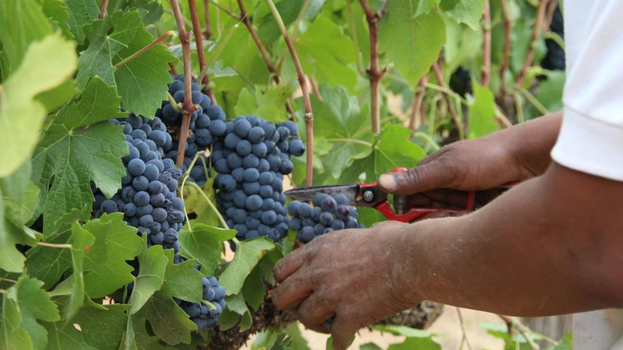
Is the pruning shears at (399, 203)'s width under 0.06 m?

yes

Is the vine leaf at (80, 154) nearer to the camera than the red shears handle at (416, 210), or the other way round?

That's the vine leaf.

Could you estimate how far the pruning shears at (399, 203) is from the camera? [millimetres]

That's 1081 mm.

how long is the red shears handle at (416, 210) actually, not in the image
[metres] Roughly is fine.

Estimated 0.13 m.

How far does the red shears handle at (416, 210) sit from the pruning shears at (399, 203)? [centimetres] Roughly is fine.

2 cm

